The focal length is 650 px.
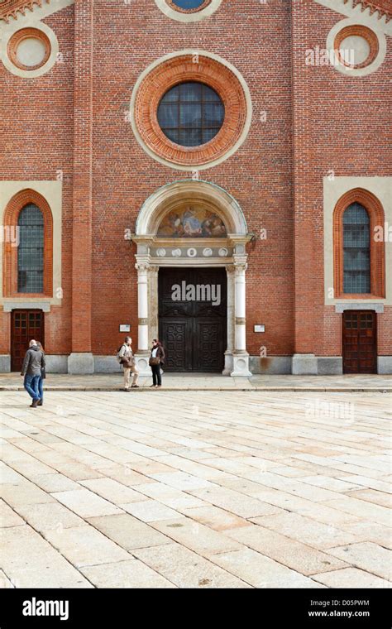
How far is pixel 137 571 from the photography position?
4281mm

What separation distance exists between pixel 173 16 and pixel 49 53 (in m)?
4.52

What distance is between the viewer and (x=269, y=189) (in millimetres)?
22234

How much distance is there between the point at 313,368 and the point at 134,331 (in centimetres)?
618

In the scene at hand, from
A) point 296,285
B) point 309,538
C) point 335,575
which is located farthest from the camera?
point 296,285

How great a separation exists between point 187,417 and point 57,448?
12.3 feet

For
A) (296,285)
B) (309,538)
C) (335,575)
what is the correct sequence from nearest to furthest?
1. (335,575)
2. (309,538)
3. (296,285)

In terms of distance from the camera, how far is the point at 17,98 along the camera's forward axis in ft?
74.1

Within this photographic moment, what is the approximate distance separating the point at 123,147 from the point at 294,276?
24.1 ft

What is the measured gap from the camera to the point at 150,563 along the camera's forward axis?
4.44 metres

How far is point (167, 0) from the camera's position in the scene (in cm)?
2262

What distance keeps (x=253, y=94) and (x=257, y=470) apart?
17767mm

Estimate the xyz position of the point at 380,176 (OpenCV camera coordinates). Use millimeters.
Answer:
(6302, -4716, 22297)

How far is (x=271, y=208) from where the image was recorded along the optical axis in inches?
876

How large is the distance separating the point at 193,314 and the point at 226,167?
523cm

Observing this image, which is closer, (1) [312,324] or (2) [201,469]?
(2) [201,469]

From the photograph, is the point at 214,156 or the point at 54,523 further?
the point at 214,156

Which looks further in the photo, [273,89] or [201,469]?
[273,89]

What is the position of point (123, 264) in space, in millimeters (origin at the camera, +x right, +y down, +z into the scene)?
(-2473, -1710, 22250)

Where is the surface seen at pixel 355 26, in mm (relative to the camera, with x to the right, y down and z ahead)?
(5502, -9961, 22500)

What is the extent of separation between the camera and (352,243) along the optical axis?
22688mm

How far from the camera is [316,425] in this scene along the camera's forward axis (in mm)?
10945

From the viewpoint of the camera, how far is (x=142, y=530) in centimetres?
523
